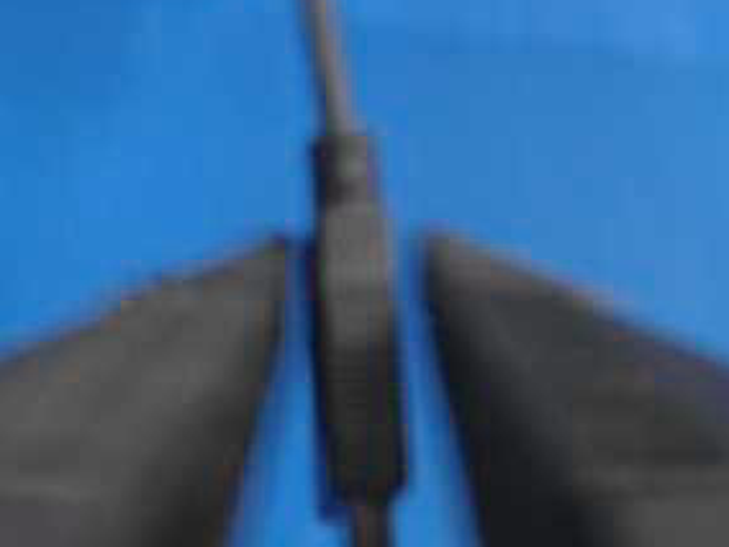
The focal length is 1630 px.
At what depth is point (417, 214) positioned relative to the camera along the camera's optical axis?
288mm

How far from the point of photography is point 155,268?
0.27 meters

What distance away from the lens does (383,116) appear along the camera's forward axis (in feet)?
0.95

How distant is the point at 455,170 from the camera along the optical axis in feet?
0.96

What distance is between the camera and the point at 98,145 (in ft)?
0.91

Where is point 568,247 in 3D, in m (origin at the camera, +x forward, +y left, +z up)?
(0.294, -0.037, 0.005)

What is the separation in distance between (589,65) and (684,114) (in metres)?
0.02

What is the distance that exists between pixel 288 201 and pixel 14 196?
0.153ft

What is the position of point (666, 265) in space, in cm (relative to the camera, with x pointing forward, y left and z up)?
(29.8, -5.5, 0.1)

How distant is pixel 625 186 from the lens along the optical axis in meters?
0.30

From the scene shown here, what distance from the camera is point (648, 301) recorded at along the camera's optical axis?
0.969ft

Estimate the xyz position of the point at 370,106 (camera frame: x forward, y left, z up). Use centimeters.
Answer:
(29.0, -0.1, 3.0)

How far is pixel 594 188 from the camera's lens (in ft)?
0.97

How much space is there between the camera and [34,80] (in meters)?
0.28
